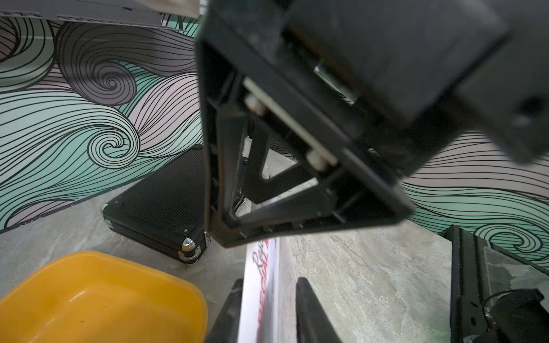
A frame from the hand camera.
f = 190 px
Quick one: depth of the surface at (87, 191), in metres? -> It's 0.486 metres away.
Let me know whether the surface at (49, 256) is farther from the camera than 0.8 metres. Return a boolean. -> false
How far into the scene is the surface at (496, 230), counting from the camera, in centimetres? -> Depth: 45.2 centimetres.
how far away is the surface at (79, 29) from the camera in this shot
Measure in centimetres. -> Its depth is about 37.2 centimetres.
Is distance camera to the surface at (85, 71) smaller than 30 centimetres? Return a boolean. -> false
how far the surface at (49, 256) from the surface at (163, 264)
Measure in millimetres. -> roughly 205 millimetres
